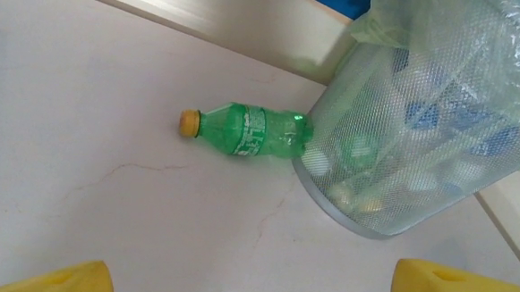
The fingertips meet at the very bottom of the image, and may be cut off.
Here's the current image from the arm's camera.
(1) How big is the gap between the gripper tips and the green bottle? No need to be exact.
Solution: Around 309 mm to the green bottle.
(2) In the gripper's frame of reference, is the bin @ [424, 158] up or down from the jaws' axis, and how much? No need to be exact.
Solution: It's 94 mm down in the gripper's frame.
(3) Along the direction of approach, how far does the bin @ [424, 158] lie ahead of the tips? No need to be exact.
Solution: That'd be 253 mm.
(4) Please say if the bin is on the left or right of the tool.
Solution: Right, judging by the image.
